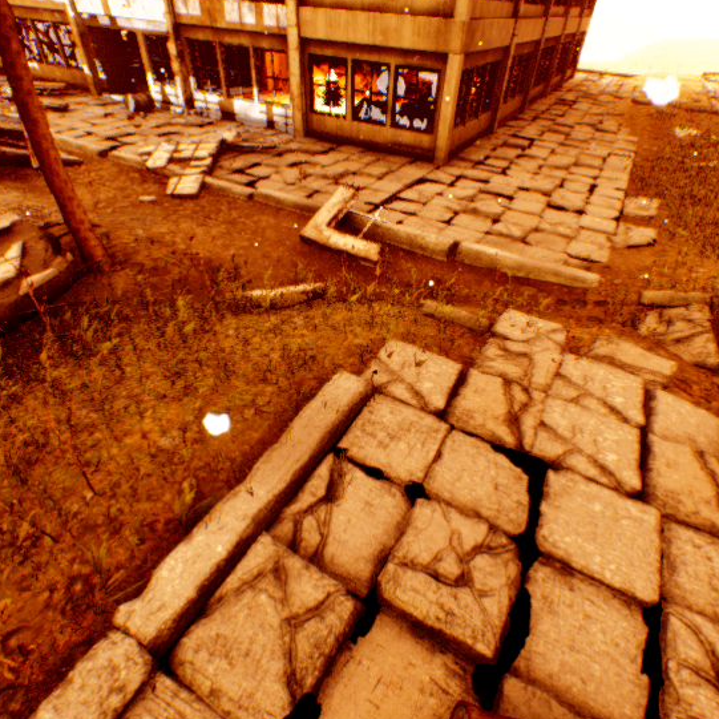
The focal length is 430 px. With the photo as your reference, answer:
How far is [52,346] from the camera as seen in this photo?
16.3 ft

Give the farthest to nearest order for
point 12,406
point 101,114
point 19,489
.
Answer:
point 101,114
point 12,406
point 19,489

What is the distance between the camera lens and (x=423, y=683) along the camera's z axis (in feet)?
7.71

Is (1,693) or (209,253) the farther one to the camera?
(209,253)

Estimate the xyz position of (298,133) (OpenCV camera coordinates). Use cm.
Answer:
(-201, -747, 1424)

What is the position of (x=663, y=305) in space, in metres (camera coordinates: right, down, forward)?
(4.50, -0.80, 6.17)

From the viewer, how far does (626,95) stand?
25.3 meters

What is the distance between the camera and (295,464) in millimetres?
3344

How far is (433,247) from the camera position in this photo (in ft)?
27.3

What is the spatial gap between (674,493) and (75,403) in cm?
524

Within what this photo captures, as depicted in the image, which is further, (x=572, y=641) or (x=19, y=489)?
(x=19, y=489)

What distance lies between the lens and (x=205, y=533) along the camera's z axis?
9.51 ft

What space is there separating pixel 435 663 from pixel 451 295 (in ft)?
19.7

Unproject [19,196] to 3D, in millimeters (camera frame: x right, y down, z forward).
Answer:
(-6936, -3329, 8902)

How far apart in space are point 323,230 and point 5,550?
268 inches

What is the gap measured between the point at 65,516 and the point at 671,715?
3892mm

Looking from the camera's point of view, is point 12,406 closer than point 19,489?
No

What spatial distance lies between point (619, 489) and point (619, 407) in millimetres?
986

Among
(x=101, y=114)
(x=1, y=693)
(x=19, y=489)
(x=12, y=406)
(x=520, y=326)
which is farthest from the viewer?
(x=101, y=114)

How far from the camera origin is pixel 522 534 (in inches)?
117

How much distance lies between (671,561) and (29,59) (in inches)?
1095

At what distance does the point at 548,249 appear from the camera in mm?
8598

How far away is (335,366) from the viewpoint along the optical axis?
4.55 m
